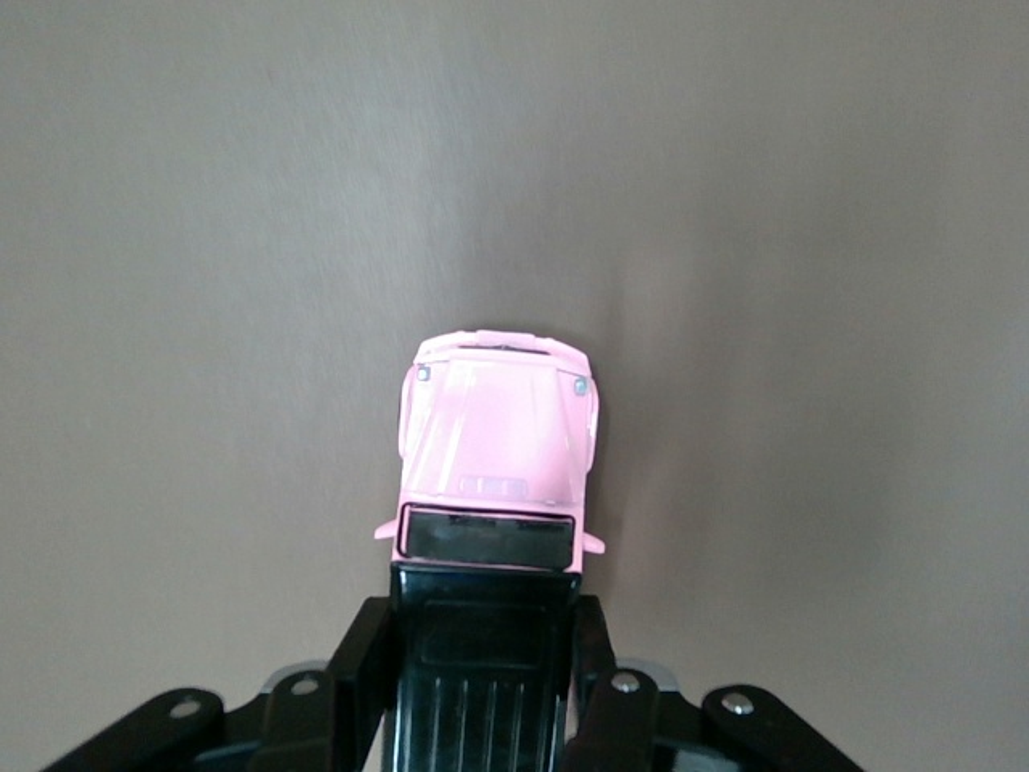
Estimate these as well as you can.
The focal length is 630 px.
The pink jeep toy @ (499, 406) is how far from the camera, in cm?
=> 14.6
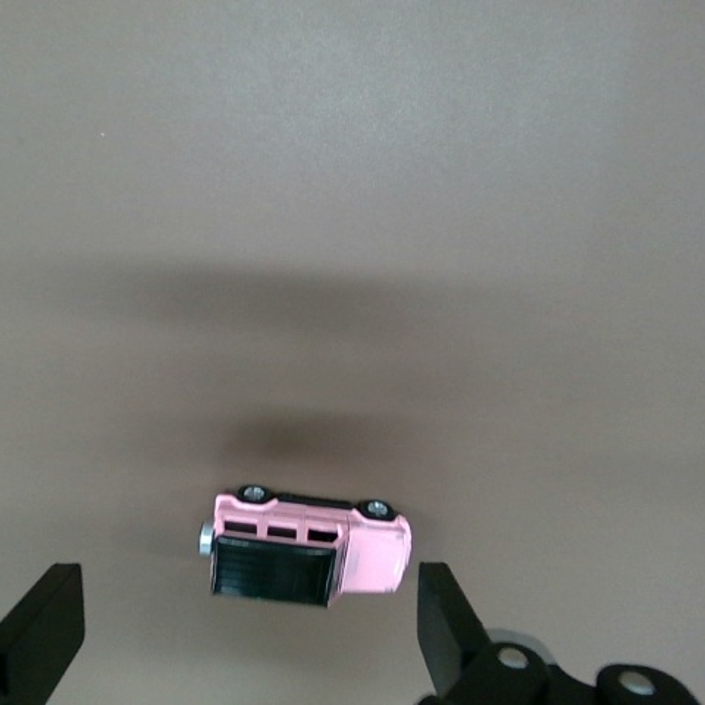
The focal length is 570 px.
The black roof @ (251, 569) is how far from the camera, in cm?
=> 33.3
